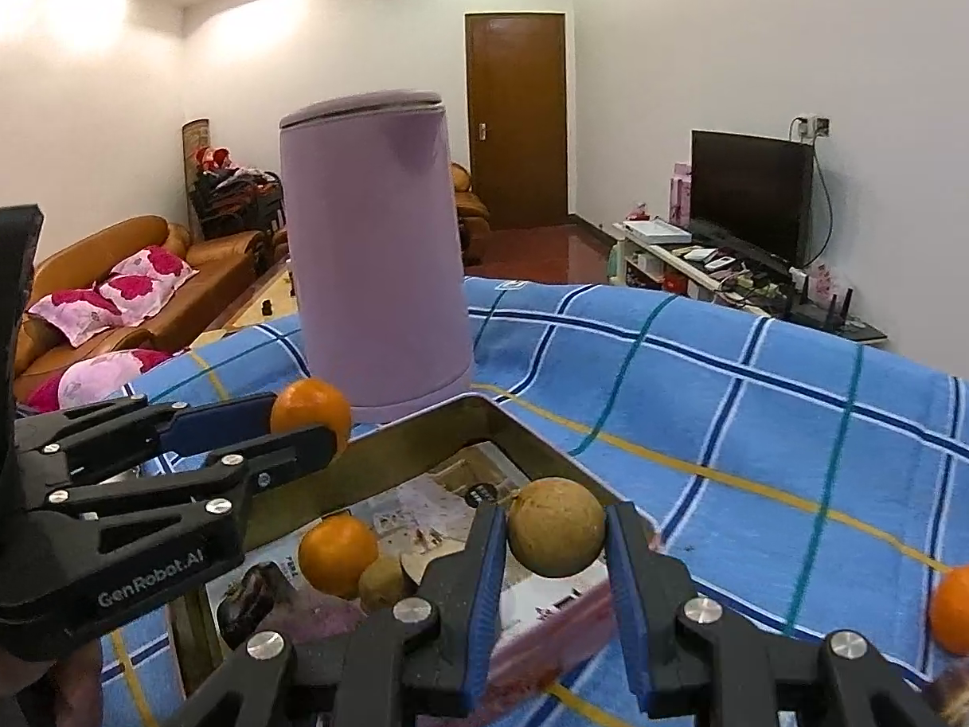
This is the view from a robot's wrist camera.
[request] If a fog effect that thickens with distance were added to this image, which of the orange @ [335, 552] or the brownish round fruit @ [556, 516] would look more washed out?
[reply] The orange.
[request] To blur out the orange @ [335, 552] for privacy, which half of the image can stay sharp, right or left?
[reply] Right.
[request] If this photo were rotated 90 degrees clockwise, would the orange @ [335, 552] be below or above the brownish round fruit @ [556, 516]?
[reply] Above.
